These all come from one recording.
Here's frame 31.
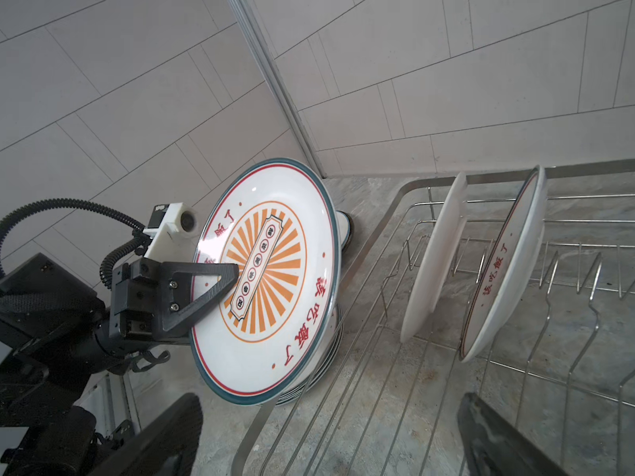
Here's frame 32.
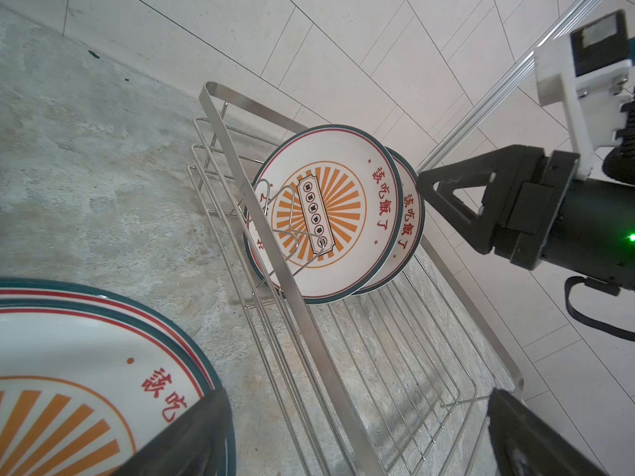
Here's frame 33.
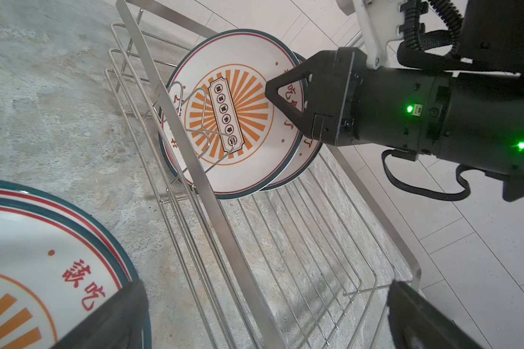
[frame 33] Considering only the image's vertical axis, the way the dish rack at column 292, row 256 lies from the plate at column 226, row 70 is down.
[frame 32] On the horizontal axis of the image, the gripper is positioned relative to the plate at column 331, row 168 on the right.
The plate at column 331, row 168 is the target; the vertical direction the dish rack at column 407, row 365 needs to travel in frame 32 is up.
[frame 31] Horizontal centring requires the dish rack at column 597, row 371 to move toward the left.
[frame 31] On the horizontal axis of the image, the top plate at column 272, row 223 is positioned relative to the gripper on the left.
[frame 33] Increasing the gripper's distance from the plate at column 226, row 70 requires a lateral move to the right.
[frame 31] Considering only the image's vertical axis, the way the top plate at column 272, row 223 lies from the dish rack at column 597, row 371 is up.
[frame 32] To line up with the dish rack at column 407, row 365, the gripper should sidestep right.
